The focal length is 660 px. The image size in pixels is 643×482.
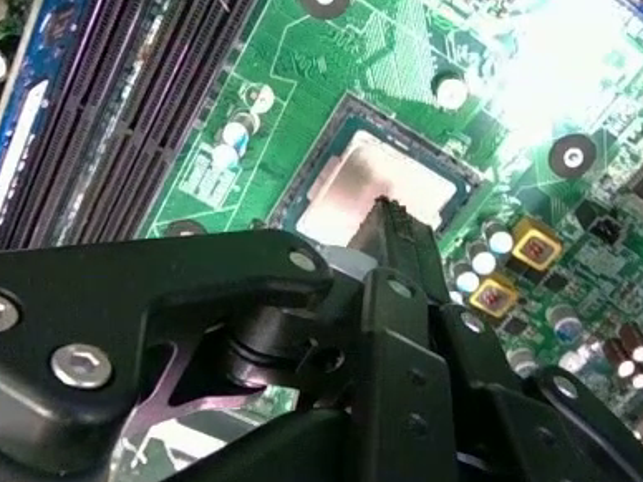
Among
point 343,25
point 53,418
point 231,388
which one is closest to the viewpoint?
point 53,418

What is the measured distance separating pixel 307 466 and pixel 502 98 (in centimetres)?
11.6

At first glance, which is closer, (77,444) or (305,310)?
(77,444)

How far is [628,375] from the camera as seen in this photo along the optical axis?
0.190 metres

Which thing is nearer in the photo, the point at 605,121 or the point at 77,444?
the point at 77,444

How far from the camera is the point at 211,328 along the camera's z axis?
11.4 centimetres

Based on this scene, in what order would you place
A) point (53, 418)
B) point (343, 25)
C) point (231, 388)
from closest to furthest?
point (53, 418)
point (231, 388)
point (343, 25)

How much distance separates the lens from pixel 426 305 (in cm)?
12.3

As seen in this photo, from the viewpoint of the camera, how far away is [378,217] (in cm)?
16.0

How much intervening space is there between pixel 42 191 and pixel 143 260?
0.304 ft

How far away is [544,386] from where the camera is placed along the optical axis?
11.7 centimetres

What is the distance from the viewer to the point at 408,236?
0.156 m

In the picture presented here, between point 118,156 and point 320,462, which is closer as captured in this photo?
point 320,462

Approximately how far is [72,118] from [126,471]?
0.100 meters

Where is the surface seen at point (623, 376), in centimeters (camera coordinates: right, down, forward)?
(9.6, 4.3, 20.2)

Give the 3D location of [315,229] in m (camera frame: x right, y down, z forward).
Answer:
(-0.001, -0.003, 0.178)

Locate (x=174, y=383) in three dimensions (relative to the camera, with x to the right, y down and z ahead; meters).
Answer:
(-0.023, 0.023, 0.104)

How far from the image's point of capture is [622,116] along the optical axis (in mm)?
164

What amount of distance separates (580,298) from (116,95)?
5.47 inches

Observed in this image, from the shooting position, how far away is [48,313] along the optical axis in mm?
78

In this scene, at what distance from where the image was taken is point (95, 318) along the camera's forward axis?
81 millimetres

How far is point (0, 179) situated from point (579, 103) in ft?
0.457

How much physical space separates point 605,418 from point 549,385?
0.011 m
